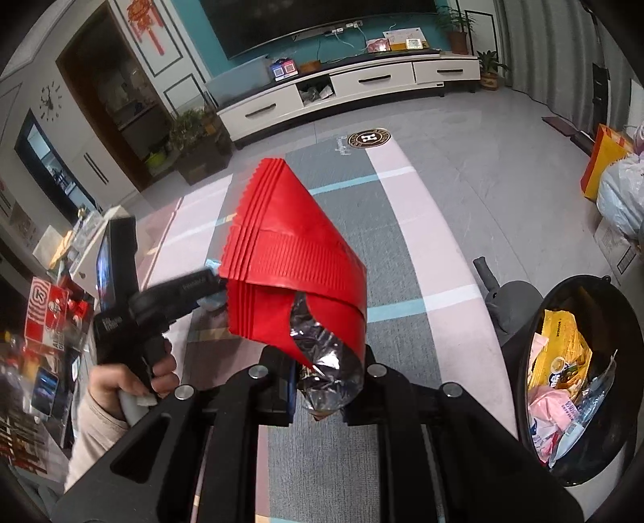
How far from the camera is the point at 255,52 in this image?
4.433 feet

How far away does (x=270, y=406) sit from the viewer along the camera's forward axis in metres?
0.066

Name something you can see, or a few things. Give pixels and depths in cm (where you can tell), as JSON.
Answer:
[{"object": "black bin", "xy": [531, 345]}, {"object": "red foil-lined snack wrapper", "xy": [290, 265], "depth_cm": 6.7}, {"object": "round emblem", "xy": [368, 137], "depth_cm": 41.7}]

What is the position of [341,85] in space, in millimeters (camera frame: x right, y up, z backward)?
(153, 1216, -1395)

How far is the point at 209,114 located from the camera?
155.0 cm

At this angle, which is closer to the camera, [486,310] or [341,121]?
[486,310]

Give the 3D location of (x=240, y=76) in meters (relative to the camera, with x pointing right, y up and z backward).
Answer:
(-0.574, 1.329, -1.352)

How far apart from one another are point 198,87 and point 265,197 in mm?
2266

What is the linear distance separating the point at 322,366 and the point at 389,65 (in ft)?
6.169

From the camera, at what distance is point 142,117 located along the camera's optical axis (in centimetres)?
221.9

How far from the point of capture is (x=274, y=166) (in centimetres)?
7.4

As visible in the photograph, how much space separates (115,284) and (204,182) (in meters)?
1.722

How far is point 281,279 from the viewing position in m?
0.065

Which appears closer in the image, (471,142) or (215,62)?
(471,142)

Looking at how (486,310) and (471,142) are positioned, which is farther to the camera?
(471,142)

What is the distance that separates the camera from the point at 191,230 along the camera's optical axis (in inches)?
16.39

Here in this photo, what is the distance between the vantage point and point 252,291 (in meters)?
0.068

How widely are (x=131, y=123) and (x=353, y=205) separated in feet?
11.283
